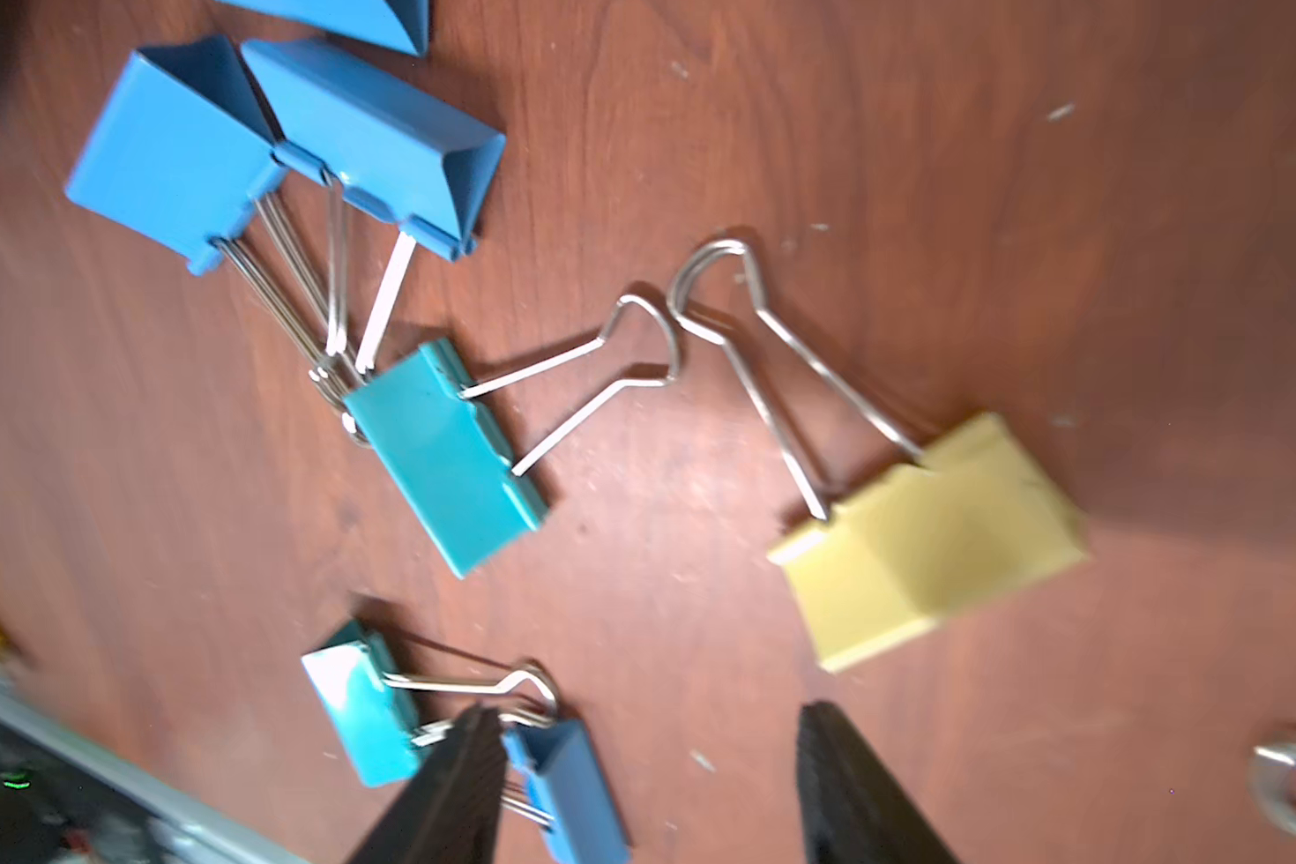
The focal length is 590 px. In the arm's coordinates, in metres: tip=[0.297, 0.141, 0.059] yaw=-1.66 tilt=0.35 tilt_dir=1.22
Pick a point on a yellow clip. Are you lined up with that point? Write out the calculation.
Yellow clip: at (928, 540)
Spot straight below the gripper: (732, 555)
Offset right in the picture ≈ 0.039 m
Offset up in the picture ≈ 0.020 m
Picture right, in the arm's axes = (cos(yaw), sin(yaw)) = (cos(-1.66), sin(-1.66)) = (-0.089, -0.996)
Picture up, in the arm's axes = (-sin(yaw), cos(yaw)) = (0.996, -0.089)
Move = offset right · picture right + offset up · picture up = 0.039 · (-0.089, -0.996) + 0.020 · (0.996, -0.089) = (0.016, -0.041) m
New position = tip + move = (0.297, 0.141) + (0.016, -0.041) = (0.313, 0.100) m
Distance to move = √(0.016² + (-0.041)²) = 0.044 m
Lined up (within 0.02 m)? 0.044 ≥ 0.02, so no
